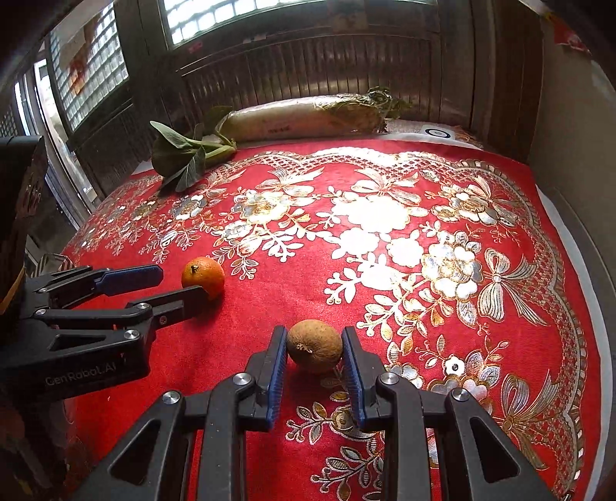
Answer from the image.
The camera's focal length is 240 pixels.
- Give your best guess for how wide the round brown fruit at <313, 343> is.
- About 0.028 m.
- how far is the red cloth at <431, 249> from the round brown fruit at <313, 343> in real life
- About 0.118 m.
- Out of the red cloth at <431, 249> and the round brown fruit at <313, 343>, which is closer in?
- The round brown fruit.
